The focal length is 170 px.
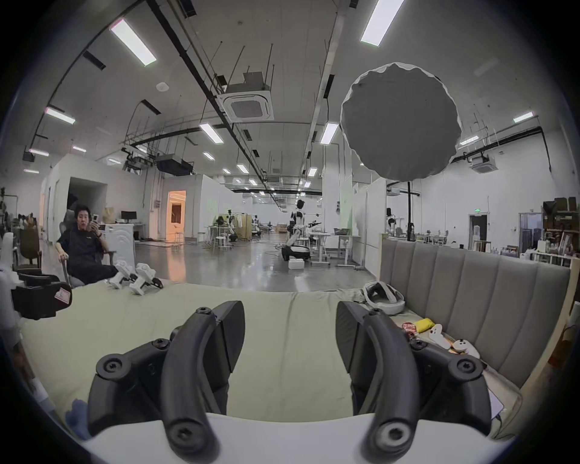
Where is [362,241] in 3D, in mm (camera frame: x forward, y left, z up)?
(3544, -1587, -204)

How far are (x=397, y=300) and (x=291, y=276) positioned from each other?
244.8cm

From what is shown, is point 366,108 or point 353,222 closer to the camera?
point 366,108

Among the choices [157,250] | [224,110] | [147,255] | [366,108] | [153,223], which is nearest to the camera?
[366,108]

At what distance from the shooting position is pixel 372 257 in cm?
294.0

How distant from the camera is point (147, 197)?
5591 mm

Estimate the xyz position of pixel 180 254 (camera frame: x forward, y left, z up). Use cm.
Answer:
(435.2, 320.8, -63.4)

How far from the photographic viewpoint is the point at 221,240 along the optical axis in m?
5.464

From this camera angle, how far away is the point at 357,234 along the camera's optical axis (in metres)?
3.689

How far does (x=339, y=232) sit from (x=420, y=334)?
134.85 inches

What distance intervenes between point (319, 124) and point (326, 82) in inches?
110.05

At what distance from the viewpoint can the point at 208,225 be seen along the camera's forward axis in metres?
6.998

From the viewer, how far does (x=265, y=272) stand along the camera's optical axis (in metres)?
3.301

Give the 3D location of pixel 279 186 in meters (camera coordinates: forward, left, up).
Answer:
(8.010, 0.482, 2.177)

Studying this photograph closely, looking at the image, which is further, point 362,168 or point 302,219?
point 362,168

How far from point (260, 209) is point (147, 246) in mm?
4989

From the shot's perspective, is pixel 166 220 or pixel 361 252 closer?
pixel 361 252

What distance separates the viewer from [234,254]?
15.862 ft

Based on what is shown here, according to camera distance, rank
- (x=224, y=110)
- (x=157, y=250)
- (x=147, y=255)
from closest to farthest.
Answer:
(x=224, y=110) < (x=147, y=255) < (x=157, y=250)

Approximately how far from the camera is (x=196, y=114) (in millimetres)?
4235

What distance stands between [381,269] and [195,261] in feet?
13.169

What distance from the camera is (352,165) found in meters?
6.513

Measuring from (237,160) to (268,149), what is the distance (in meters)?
1.507
